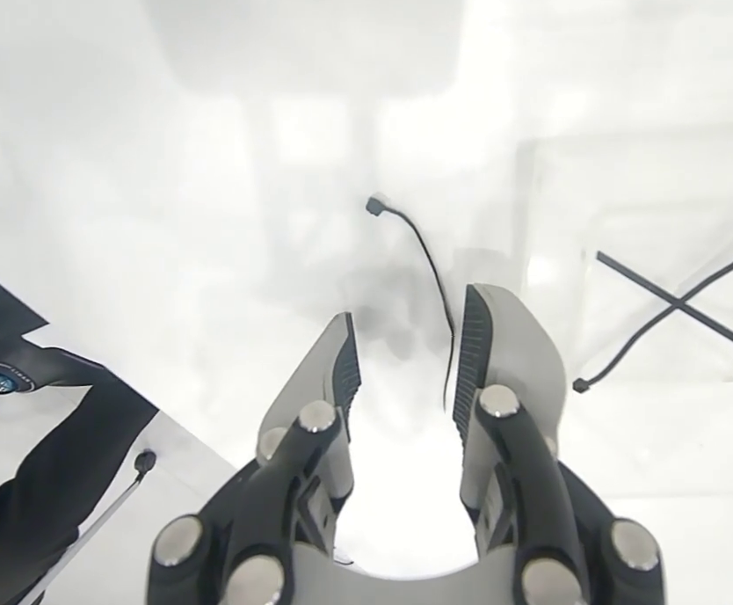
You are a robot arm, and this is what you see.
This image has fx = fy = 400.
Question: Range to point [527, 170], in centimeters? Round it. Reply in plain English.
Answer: Looking through the camera, point [527, 170] is about 10 cm away.

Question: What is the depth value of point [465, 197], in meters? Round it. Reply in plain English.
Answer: Along the camera's viewing axis, point [465, 197] is 0.11 m out.

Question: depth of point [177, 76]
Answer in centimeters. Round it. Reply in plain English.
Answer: The depth of point [177, 76] is 10 cm.

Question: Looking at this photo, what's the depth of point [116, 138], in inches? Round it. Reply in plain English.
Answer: The camera sees point [116, 138] at a depth of 4 in.

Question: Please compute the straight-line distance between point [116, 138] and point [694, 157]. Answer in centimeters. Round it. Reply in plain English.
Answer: Measured point to point, point [116, 138] and point [694, 157] are 15 cm apart.

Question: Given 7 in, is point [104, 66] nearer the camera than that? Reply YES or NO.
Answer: YES

